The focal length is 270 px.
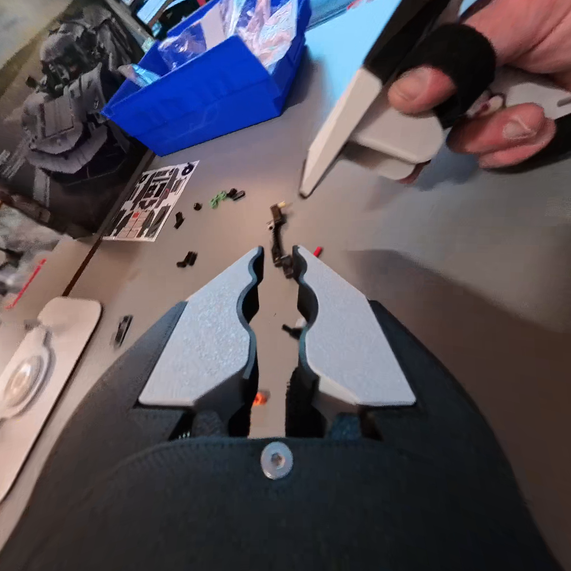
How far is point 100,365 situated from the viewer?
29.3cm

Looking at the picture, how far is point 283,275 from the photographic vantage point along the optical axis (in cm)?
23.6

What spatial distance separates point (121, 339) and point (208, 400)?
0.28 meters

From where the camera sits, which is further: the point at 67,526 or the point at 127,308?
the point at 127,308

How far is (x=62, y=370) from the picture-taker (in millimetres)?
314

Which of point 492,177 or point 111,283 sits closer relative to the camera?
point 492,177

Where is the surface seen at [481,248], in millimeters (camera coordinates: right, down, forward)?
(127, -25, 174)

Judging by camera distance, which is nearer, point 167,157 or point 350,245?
point 350,245

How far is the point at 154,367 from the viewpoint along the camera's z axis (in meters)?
0.07

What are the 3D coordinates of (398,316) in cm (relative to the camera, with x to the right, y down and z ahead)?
(7.5, 2.0, 17.9)

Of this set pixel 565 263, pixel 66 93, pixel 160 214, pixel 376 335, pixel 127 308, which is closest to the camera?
pixel 376 335

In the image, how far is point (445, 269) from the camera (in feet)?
0.58

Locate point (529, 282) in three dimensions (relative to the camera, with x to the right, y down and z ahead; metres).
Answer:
(0.140, -0.002, 0.155)

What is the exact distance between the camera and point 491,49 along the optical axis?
0.12 meters

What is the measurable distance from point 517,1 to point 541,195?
109 mm

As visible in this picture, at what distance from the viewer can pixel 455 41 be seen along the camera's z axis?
11.7 cm

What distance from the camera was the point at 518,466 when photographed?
12.8 cm

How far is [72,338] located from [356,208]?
376mm

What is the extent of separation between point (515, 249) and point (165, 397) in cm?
20.4

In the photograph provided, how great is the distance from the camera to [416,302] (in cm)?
17.8

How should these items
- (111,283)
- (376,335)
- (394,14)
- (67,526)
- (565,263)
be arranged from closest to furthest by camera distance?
(67,526) < (376,335) < (394,14) < (565,263) < (111,283)

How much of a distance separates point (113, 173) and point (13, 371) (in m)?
0.35

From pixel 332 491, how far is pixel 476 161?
0.799ft
